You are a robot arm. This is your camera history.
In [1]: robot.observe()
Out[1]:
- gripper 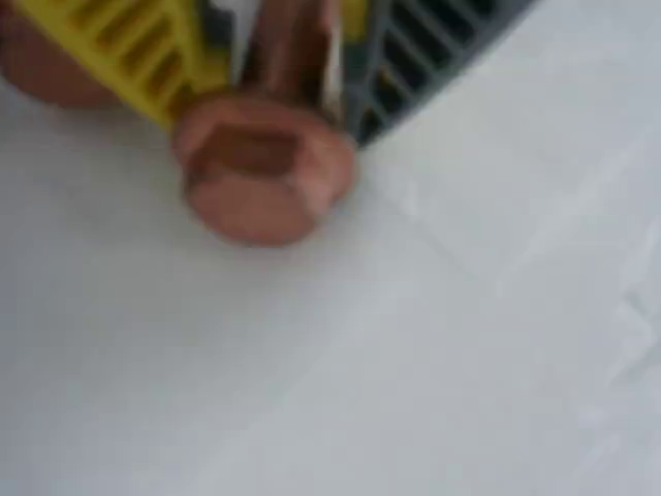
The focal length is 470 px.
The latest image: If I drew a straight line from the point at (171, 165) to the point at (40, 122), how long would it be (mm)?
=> Around 35 mm.
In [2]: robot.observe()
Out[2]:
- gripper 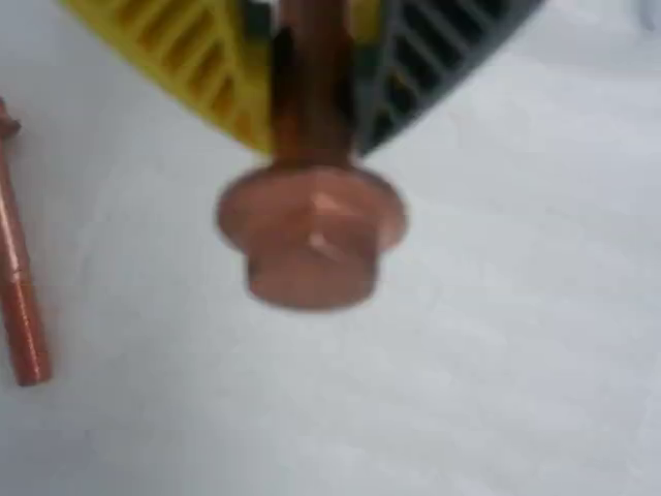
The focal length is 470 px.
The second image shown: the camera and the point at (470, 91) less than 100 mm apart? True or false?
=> False.
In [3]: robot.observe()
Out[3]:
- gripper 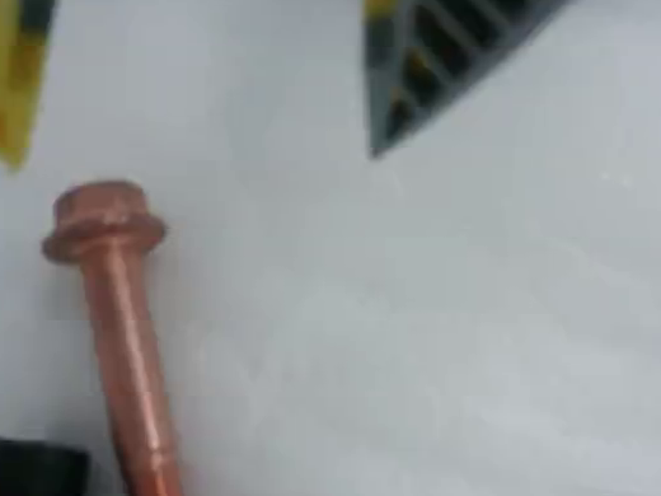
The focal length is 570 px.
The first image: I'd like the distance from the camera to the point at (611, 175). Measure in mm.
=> That's 134 mm.
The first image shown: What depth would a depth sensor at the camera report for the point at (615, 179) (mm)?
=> That's 135 mm.
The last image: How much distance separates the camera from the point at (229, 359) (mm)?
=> 213 mm or so.
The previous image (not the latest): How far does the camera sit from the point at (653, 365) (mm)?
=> That's 239 mm.
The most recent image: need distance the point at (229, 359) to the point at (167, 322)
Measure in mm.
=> About 26 mm.
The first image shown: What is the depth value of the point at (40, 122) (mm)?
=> Roughly 124 mm from the viewpoint.
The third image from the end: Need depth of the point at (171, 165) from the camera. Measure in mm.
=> Looks like 128 mm.
